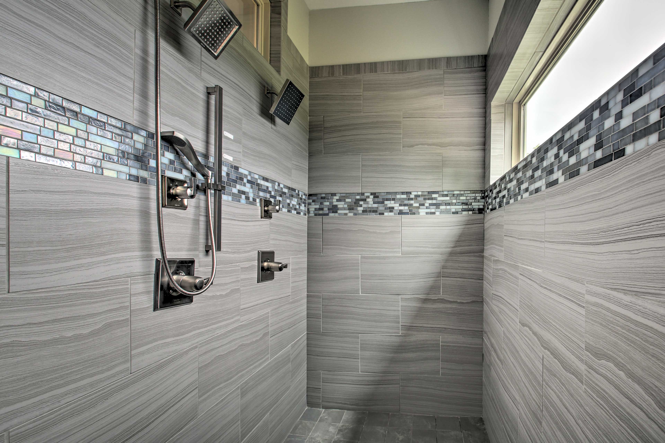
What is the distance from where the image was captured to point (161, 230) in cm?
107

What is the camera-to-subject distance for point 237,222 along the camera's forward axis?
66.3 inches

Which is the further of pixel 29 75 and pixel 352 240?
pixel 352 240

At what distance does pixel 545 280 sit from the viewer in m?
1.26

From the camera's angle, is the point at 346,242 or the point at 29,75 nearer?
the point at 29,75

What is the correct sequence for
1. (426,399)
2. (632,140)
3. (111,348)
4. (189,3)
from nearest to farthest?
(632,140), (111,348), (189,3), (426,399)

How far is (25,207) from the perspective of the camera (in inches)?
31.0

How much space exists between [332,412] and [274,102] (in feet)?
6.76

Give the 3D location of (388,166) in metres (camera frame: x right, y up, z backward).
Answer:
(0.40, 0.39, -2.62)

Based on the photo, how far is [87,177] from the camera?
0.93 metres

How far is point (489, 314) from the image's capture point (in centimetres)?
227

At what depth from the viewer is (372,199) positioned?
263cm

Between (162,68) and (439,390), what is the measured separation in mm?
2458

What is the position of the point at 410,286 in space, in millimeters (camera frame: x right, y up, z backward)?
(538, -444, -2578)

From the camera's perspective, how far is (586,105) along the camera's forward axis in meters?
1.21

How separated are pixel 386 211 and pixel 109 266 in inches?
74.7

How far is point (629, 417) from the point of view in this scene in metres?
0.74

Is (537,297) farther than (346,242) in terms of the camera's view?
No

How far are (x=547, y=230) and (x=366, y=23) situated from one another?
2.08 metres

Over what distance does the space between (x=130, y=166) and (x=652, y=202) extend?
1.24 metres

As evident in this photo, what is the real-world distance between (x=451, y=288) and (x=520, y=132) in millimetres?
1080

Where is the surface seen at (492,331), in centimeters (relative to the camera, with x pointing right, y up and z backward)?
(93, -64, -218)

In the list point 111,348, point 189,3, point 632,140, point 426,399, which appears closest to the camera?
point 632,140
